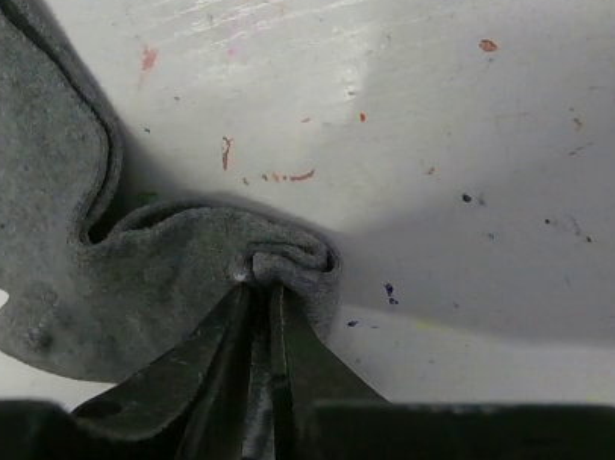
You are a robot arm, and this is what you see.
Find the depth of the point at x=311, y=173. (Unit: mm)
Estimated at 134 millimeters.
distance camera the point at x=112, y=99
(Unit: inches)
Its depth is about 6 inches.
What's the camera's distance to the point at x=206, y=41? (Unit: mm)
Estimated at 124 millimeters.
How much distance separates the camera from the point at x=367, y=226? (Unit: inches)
It's 5 inches away.
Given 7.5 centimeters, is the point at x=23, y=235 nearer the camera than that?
no
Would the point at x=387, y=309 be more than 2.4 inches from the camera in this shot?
yes
